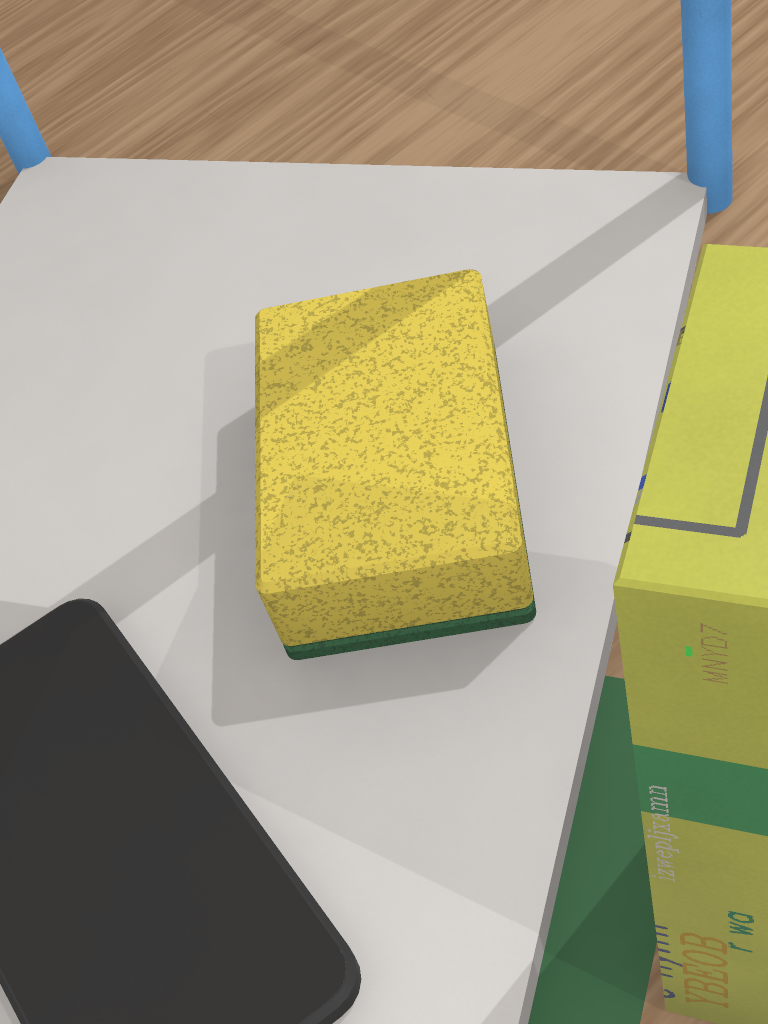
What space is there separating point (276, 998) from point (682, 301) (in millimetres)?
238

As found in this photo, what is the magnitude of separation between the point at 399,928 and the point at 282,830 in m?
0.039

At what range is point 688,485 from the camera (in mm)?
189

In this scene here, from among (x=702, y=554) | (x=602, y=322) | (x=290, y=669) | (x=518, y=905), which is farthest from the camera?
(x=602, y=322)

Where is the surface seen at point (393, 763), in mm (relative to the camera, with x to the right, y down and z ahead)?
(2, 62, 347)

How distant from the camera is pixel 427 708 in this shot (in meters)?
0.355

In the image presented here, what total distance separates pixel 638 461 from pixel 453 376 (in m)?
0.058

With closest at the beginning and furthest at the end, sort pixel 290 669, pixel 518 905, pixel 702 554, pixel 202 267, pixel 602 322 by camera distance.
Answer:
pixel 702 554
pixel 518 905
pixel 290 669
pixel 602 322
pixel 202 267

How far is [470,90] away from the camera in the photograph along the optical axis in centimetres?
53.0

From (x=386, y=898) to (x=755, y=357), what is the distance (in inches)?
6.94

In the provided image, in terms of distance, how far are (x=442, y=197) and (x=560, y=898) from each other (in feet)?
0.813

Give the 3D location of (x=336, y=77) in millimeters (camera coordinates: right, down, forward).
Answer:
(-19, -171, 552)

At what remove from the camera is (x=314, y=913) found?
12.54 inches

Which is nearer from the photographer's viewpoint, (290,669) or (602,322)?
(290,669)

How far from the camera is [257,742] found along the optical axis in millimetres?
359

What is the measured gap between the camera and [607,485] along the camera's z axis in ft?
1.271

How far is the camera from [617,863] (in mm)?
332

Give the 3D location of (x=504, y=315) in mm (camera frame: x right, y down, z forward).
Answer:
(37, -61, 436)

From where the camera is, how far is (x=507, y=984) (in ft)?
1.011

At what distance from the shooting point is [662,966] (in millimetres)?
287

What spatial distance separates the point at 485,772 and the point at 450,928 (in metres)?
0.040

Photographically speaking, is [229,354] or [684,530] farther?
[229,354]
